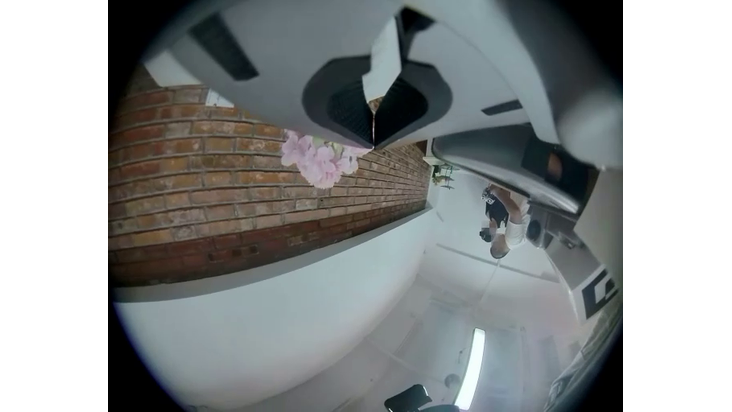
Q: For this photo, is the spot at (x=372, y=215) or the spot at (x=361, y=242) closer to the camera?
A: the spot at (x=361, y=242)
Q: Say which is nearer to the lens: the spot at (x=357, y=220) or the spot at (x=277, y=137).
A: the spot at (x=277, y=137)
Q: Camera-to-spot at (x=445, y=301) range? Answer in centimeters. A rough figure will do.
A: approx. 183 cm
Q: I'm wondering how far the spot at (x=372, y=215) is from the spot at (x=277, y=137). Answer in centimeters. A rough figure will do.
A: approx. 77 cm
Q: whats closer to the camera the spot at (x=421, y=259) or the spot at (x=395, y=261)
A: the spot at (x=395, y=261)
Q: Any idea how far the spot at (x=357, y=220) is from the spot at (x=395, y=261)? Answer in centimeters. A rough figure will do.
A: approx. 68 cm
